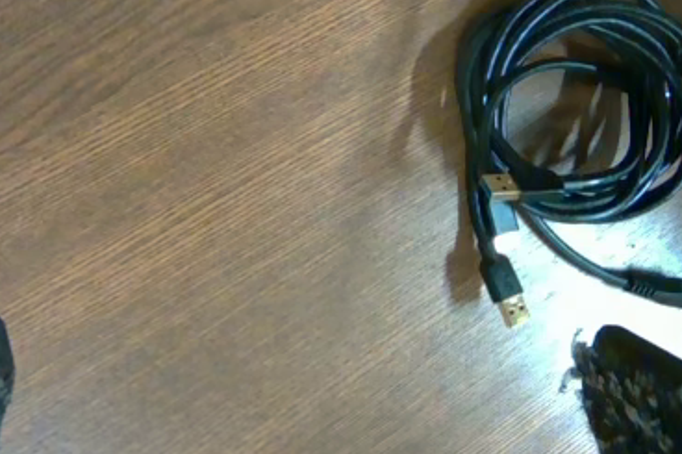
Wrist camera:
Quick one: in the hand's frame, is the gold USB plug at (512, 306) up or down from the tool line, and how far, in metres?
0.120 metres down
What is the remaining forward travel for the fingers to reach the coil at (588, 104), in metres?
~0.214 metres
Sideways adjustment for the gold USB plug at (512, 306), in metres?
0.094 metres right
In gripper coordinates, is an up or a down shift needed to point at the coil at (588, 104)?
down
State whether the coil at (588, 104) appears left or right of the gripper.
right
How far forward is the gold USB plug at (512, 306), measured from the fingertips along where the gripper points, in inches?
~5.7 inches
